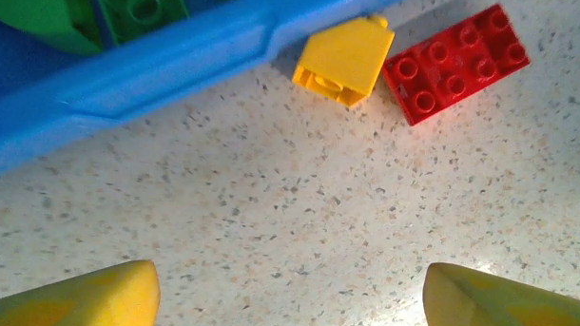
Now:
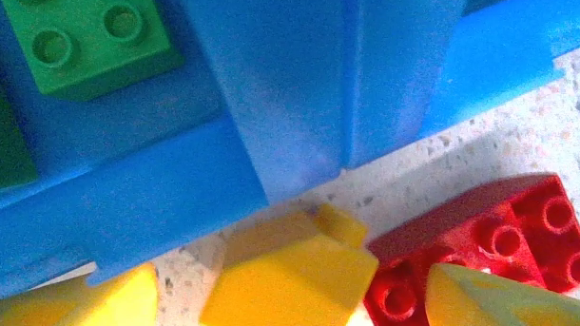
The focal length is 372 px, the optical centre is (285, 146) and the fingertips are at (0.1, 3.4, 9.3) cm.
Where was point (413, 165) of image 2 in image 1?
[412, 16]
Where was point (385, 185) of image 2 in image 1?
[397, 27]
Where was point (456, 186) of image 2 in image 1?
[440, 27]
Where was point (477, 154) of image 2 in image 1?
[453, 9]
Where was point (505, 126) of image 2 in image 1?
out of view
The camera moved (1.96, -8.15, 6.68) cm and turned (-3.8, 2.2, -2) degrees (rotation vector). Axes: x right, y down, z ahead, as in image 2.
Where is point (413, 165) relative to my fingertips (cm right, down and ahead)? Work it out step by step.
In image 1: (412, 16)
Lens distortion: small
Corrected for the turn = (412, 16) rotated by (3.8, -2.2, 2) degrees = (404, -6)
Disparity in y = -6 - 165 = -171 px
Pixels from centre = -6 - 146 = -152 px
Depth = (focal length * move down - pixels from centre * move ahead) / disparity = (372 * (-8.15) - (-152) * 6.68) / (-171) = (-3031.8 - (-1015.36)) / (-171) = -2016.44 / (-171) = 11.8 cm
Right of the camera = (x - centre x) * depth / focal length = (413 - 285) * 11.8 / 372 = 4.1 cm
Down from the camera = (y - centre y) * depth / focal length = (165 - 146) * 11.8 / 372 = 0.6 cm
Offset = (right, down, depth) - fingertips = (4.1, 0.6, 11.8) - (0.1, 3.4, 9.3) = (4.0, -2.8, 2.5) cm
If I closed now, would that point be between the fingertips? no
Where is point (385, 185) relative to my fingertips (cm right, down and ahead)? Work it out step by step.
In image 1: (397, 27)
Lens distortion: small
Corrected for the turn = (397, 27) rotated by (3.8, -2.2, 2) degrees = (389, 5)
Disparity in y = 5 - 185 = -180 px
Pixels from centre = 5 - 146 = -141 px
Depth = (focal length * move down - pixels from centre * move ahead) / disparity = (372 * (-8.15) - (-141) * 6.68) / (-180) = (-3031.8 - (-941.88)) / (-180) = -2089.92 / (-180) = 11.6 cm
Right of the camera = (x - centre x) * depth / focal length = (385 - 285) * 11.6 / 372 = 3.1 cm
Down from the camera = (y - centre y) * depth / focal length = (185 - 146) * 11.6 / 372 = 1.2 cm
Offset = (right, down, depth) - fingertips = (3.1, 1.2, 11.6) - (0.1, 3.4, 9.3) = (3.0, -2.2, 2.3) cm
If I closed now, would that point be between the fingertips? no
